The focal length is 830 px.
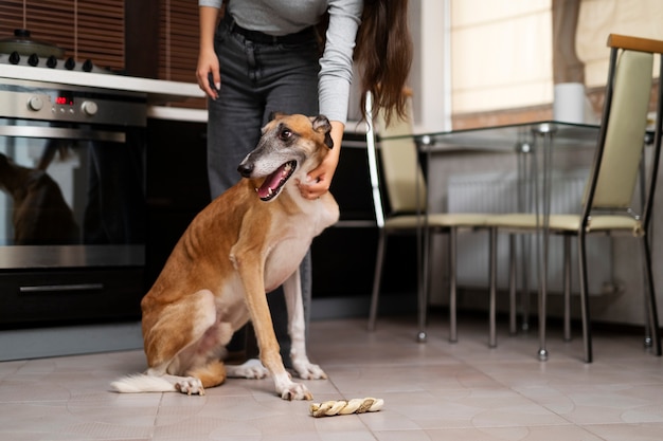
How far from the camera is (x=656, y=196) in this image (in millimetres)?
3596

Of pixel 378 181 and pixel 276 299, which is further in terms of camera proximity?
pixel 378 181

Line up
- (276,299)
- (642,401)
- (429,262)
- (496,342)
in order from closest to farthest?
(642,401), (276,299), (496,342), (429,262)

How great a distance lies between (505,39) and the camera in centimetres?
443

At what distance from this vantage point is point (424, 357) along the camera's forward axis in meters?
3.04

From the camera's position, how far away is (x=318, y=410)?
2031 millimetres

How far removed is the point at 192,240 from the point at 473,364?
1091 mm

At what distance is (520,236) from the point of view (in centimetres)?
404

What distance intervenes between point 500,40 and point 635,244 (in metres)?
1.39

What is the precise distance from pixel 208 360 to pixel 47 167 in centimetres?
110

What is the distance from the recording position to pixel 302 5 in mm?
2479

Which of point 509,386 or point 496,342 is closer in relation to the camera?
point 509,386

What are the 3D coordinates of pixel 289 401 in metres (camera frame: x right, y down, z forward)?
(-0.11, 0.49, 2.24)

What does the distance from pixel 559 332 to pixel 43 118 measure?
2.38 meters

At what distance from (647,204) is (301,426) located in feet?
5.94

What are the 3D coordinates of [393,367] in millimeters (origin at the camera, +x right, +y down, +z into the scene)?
(212, 504, 2834)

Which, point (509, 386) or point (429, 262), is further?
point (429, 262)

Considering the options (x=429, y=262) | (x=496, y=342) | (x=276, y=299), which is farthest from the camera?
(x=429, y=262)

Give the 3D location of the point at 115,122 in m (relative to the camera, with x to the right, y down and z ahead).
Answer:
(-0.84, -0.38, 3.21)

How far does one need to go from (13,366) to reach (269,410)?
120 centimetres

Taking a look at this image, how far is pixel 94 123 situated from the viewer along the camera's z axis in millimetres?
3168

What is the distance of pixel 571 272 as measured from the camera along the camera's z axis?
3672 millimetres

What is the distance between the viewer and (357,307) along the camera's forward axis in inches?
172
